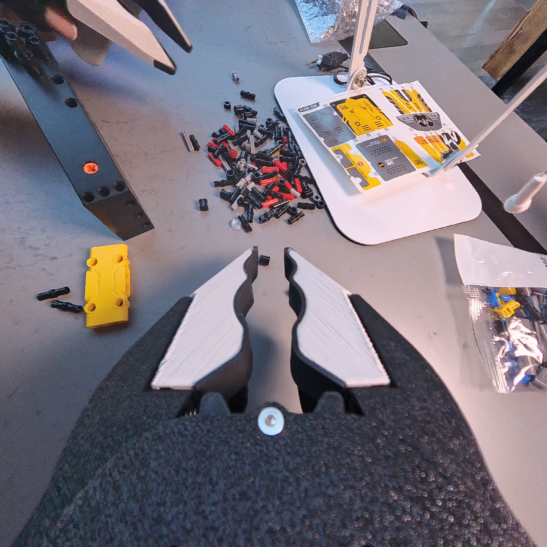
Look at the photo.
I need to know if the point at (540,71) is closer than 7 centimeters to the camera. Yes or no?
No
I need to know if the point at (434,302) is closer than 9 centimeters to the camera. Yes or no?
No
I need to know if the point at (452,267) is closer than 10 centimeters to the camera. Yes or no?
No
